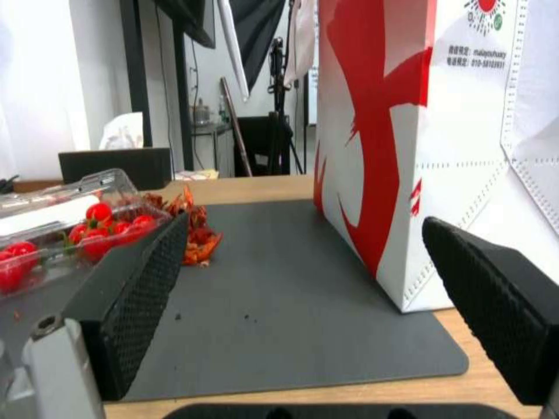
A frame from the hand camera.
How far away from the viewer does the surface at 422,306 sit? Roughly is fine. Along the camera's viewing axis, the surface at 422,306 is 240 mm out.
Is the bag located at 396,145 less than 580 mm from the camera? True or false? true
hey which is further back, the tomato tray located at 70,233 or the surface at 223,71 From the camera's viewpoint, the farther of the tomato tray located at 70,233 and the surface at 223,71 is the surface at 223,71.
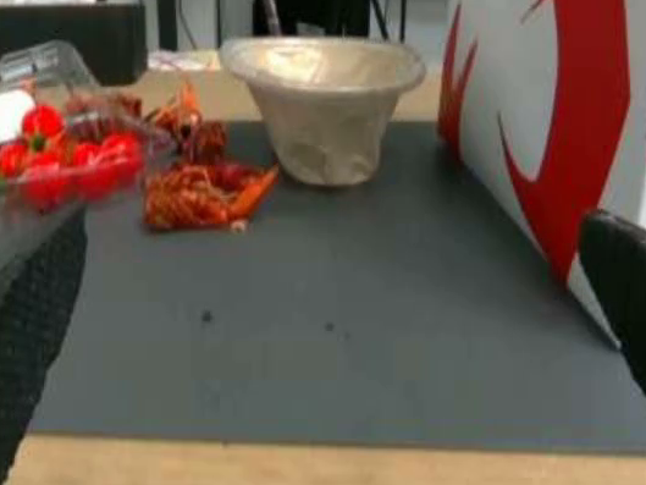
How far away from the viewer does the beige bowl located at 324,103 sit? Roughly is fine. Along the camera's viewing axis, the beige bowl located at 324,103 is 387 mm out.
Is the surface at 507,48 less than 500 mm from the camera? True or false? true
hey which is further back, the surface at 399,122 or the surface at 562,199 From the camera's viewpoint, the farther of the surface at 399,122 and the surface at 562,199 is the surface at 399,122.
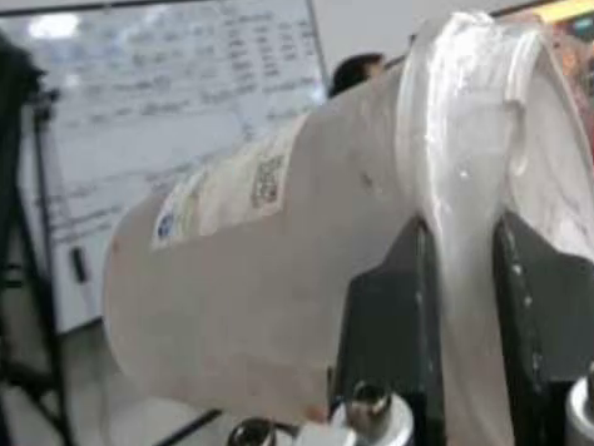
How far away from the viewer does the surface at 298,9 sit? Roughly is fine. Along the camera's viewing axis, the surface at 298,9 is 3030 mm out.
Is the surface at 24,425 less than 4500 mm from the camera? True or false? true
hey which is further back, the surface at 173,155 or the surface at 326,55 From the camera's viewpoint, the farther of the surface at 173,155 and the surface at 326,55 is the surface at 326,55.
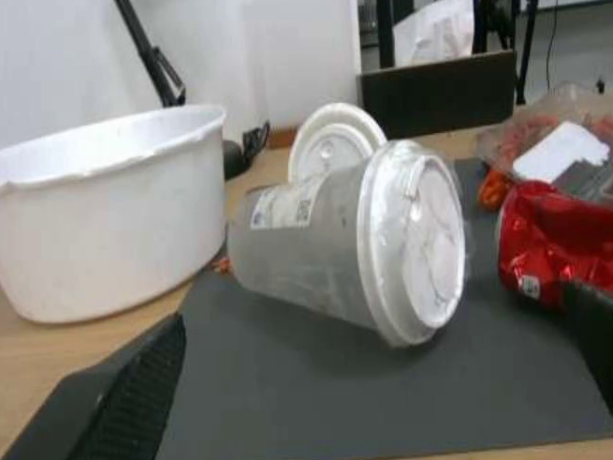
How far away from the viewer does the surface at 91,343 sit? Roughly is fine. Along the camera's viewing axis, the surface at 91,343 is 330 mm out.
Is the surface at 354,203 less than 500 mm from the camera? True or false? true
hey which is further back, the surface at 549,426 or the surface at 276,0 From the camera's viewpoint, the farther of the surface at 549,426 and the surface at 276,0 is the surface at 276,0.
